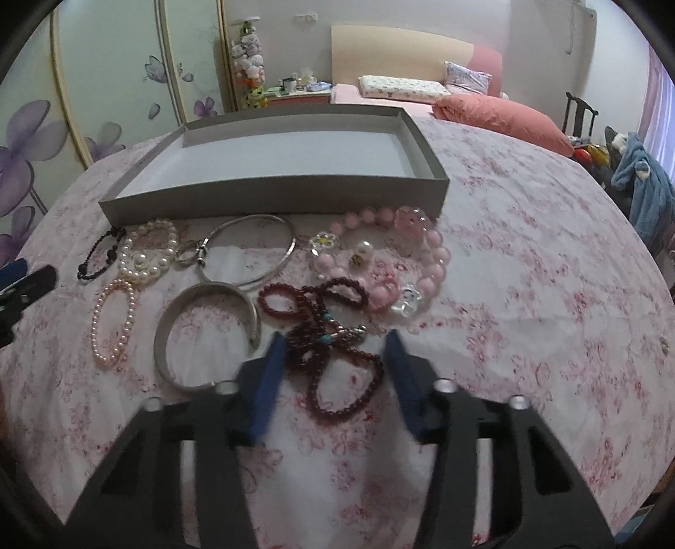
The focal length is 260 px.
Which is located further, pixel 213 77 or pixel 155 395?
pixel 213 77

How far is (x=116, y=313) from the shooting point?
0.137 meters

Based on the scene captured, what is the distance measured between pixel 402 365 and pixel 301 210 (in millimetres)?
136

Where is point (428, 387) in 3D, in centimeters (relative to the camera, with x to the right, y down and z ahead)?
(3.1, 3.8, 7.9)

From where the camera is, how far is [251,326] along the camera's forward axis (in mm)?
130

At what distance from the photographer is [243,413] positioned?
65mm

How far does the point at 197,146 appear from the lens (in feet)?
1.002

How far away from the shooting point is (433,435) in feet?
0.207

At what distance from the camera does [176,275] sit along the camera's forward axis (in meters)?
0.159

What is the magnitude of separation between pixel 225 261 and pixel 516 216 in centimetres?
24.9

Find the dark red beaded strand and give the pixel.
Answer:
(333, 338)

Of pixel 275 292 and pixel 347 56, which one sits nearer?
pixel 275 292

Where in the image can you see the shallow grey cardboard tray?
(274, 197)

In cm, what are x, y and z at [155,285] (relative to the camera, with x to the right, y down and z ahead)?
(-12.9, 0.7, 15.3)

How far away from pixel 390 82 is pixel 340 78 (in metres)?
0.450

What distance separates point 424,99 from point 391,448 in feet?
6.332

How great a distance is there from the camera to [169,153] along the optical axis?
0.284 m

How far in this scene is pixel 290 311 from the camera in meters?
0.141

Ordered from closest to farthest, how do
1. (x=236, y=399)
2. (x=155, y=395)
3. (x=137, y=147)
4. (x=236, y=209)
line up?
(x=236, y=399), (x=155, y=395), (x=236, y=209), (x=137, y=147)
